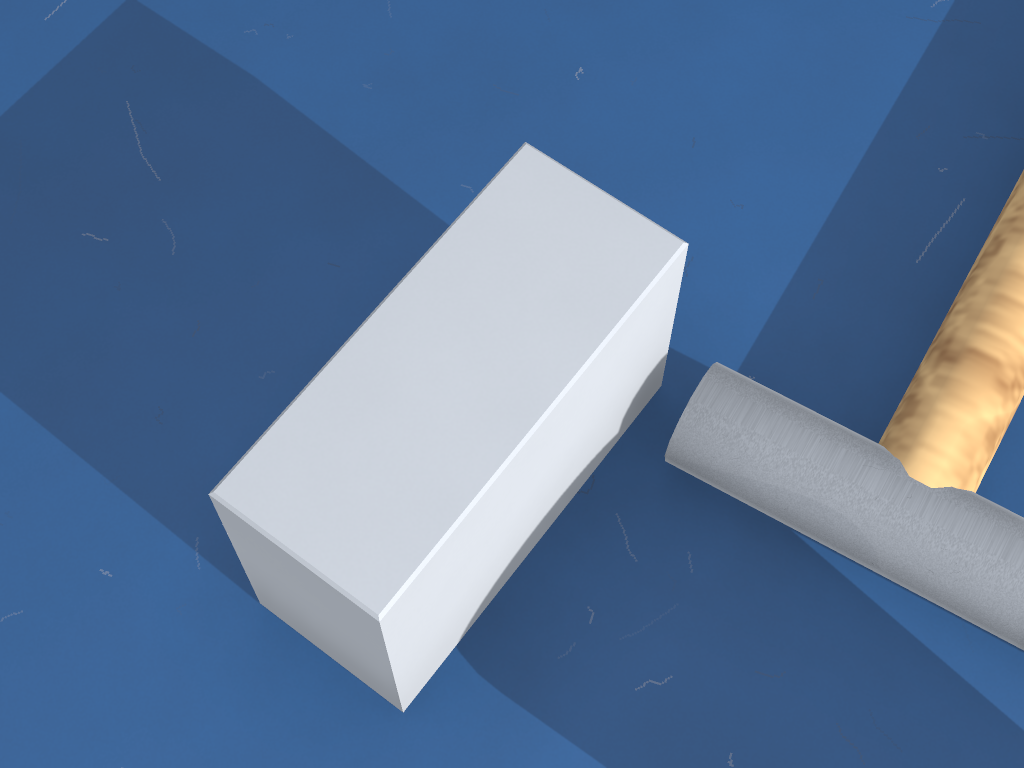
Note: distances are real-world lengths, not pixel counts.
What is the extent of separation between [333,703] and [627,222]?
0.129 m

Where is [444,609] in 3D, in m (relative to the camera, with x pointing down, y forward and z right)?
(0.048, 0.335, -0.014)

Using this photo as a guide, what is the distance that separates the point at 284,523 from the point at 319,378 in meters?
0.032

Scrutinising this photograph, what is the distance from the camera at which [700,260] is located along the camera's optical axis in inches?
16.19

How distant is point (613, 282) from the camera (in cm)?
32.7

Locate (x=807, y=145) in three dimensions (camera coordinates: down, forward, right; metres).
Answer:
(-0.065, 0.427, 0.081)

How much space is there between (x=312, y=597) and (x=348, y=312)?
0.343ft

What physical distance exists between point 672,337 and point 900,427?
0.064 m

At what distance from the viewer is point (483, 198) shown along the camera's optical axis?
1.103 feet

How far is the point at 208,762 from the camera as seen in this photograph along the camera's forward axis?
0.354 meters

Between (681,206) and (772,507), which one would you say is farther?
(681,206)

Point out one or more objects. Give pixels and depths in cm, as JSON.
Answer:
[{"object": "box", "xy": [456, 423], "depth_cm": 31.3}]

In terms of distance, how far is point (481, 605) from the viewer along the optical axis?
36.4 centimetres

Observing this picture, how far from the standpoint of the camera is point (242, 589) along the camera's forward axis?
1.221ft

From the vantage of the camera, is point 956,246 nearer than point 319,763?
No

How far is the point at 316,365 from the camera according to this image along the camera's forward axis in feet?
1.306

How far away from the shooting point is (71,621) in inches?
14.52
